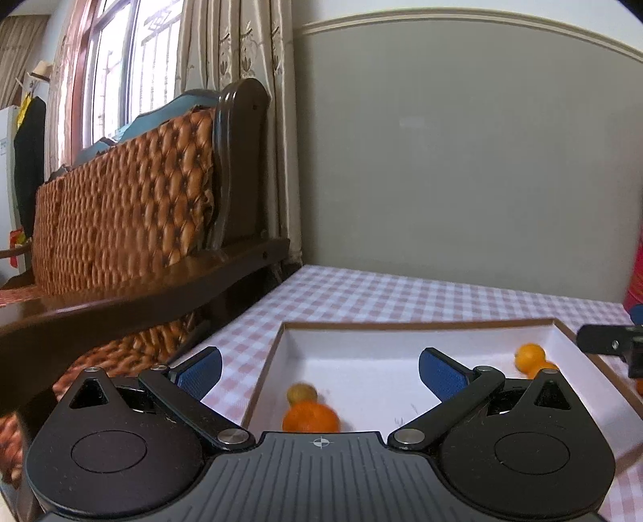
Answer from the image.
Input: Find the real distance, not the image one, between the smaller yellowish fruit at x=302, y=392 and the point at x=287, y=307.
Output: Roughly 22.0 centimeters.
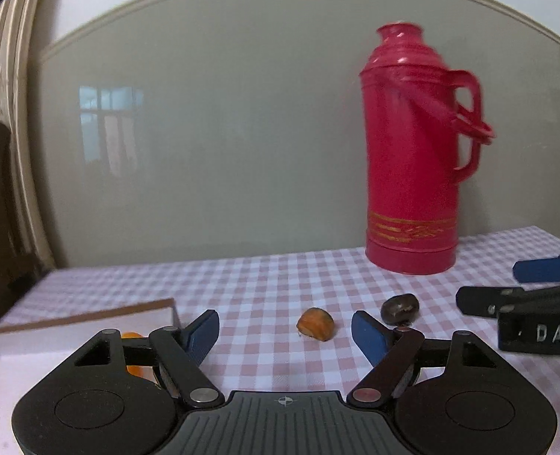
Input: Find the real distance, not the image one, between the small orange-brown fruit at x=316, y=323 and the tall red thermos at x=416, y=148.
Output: Roughly 24.4 centimeters.
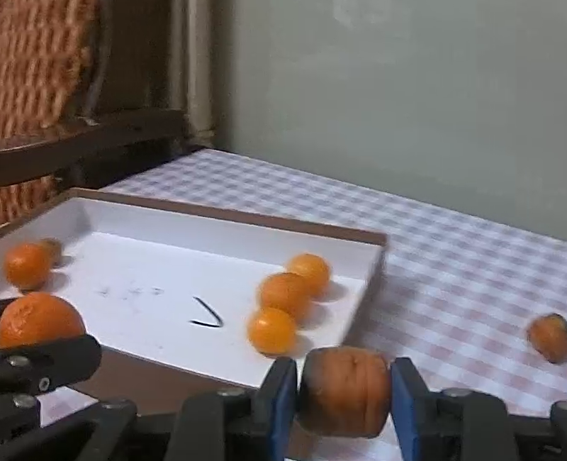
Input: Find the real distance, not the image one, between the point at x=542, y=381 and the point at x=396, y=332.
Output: Roughly 11.1 centimeters.
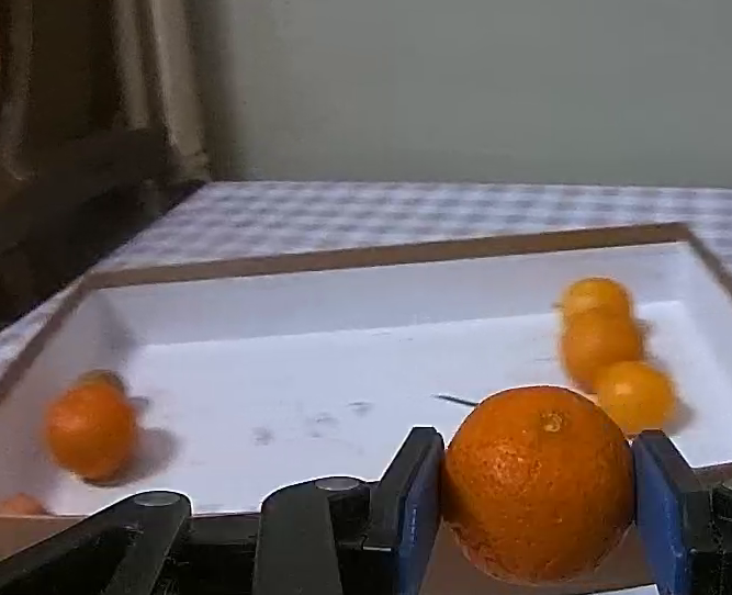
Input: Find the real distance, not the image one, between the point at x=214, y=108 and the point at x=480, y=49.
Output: Roughly 27.7 centimeters.
